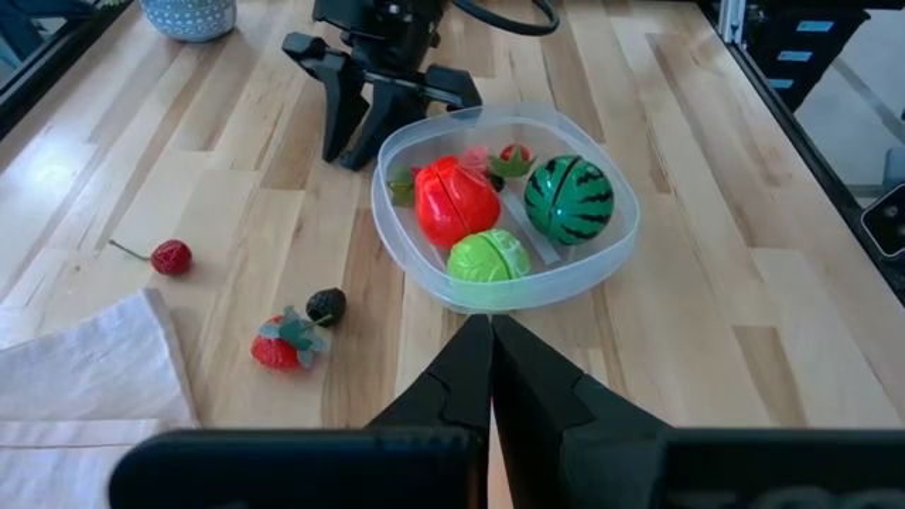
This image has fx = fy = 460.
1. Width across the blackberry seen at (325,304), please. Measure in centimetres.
about 2.5 centimetres
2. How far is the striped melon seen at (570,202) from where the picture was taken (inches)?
about 11.8 inches
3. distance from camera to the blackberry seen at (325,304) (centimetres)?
about 29.4 centimetres
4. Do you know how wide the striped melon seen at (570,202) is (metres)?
about 0.060 metres
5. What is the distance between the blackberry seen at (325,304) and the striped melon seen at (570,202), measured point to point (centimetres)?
about 17.2 centimetres
